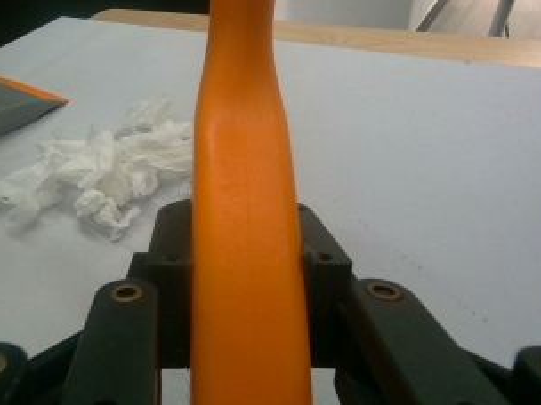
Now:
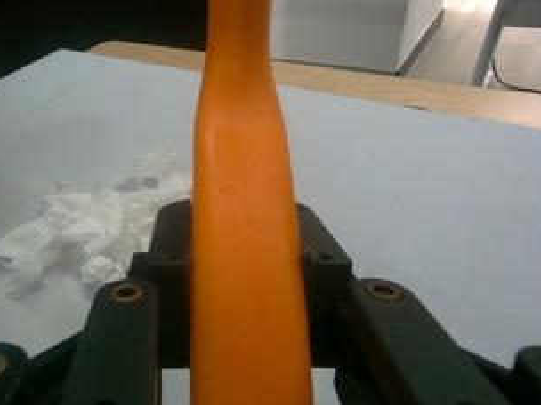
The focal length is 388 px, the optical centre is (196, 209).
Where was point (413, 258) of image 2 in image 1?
[398, 188]
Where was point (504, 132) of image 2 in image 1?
[498, 73]
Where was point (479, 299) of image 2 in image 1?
[459, 221]
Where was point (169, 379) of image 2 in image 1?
hidden
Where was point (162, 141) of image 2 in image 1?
[158, 94]
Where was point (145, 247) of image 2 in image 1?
[136, 183]
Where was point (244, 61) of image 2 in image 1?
moved
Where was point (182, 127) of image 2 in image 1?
[178, 81]
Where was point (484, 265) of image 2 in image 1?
[467, 192]
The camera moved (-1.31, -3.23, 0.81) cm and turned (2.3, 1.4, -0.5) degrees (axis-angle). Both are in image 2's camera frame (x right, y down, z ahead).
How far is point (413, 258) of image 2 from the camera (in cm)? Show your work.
In image 1: (398, 188)
Lens distortion: small
Without the rotation = (398, 188) rotated by (-2.3, -1.4, 0.5) degrees = (386, 205)
Disparity in y = 205 - 258 = -53 px
Pixels from centre = 205 - 209 = -4 px
Depth = (focal length * move down - pixels from centre * move ahead) / disparity = (388 * (-3.23) - (-4) * 0.81) / (-53) = (-1253.24 - (-3.24)) / (-53) = -1250 / (-53) = 23.6 cm
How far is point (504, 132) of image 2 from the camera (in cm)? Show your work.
In image 1: (498, 73)
Lens distortion: small
Without the rotation = (498, 73) rotated by (-2.3, -1.4, 0.5) degrees = (480, 95)
Disparity in y = 95 - 132 = -37 px
Pixels from centre = 95 - 209 = -114 px
Depth = (focal length * move down - pixels from centre * move ahead) / disparity = (388 * (-3.23) - (-114) * 0.81) / (-37) = (-1253.24 - (-92.34)) / (-37) = -1160.9 / (-37) = 31.4 cm
